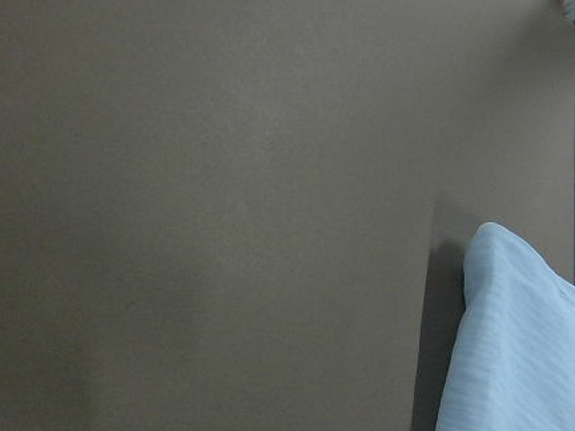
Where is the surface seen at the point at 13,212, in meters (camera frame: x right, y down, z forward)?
(-0.082, -0.001, 0.195)

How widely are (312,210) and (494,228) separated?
98mm

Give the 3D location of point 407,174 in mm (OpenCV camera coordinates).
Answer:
(60, -20, 304)

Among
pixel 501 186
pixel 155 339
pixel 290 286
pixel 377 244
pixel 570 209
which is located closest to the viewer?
pixel 155 339

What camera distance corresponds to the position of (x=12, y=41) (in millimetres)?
207

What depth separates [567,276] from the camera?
1.208 feet

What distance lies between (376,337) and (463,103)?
0.155m

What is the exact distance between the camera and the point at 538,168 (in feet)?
1.239

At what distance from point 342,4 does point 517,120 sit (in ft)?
0.468

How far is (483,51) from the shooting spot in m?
0.373

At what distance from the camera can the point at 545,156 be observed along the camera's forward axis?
385 mm

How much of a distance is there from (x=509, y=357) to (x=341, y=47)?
0.551 ft

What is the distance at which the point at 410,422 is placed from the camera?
0.266 metres

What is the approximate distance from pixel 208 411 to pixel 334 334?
0.063 metres

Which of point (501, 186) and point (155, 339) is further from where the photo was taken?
point (501, 186)

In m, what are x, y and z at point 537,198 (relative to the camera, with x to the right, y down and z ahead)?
(0.152, -0.010, 0.368)

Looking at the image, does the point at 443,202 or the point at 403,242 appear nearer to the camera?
the point at 403,242

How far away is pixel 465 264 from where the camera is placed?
29.8 centimetres

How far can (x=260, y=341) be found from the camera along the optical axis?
0.233 m

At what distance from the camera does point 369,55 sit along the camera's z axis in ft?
1.013

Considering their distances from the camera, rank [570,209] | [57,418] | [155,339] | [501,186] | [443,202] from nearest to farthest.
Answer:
1. [57,418]
2. [155,339]
3. [443,202]
4. [501,186]
5. [570,209]

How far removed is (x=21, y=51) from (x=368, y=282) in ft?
0.526
